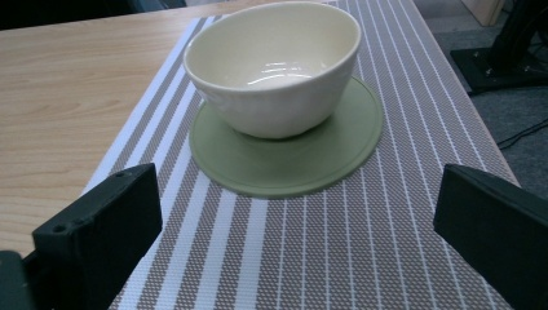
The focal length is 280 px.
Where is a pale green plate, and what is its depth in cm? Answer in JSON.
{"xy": [290, 167], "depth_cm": 19.9}
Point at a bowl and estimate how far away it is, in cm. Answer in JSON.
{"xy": [269, 61], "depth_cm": 25.0}
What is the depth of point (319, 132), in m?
0.22
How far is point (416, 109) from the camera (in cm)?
22.5
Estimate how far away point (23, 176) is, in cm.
24.5
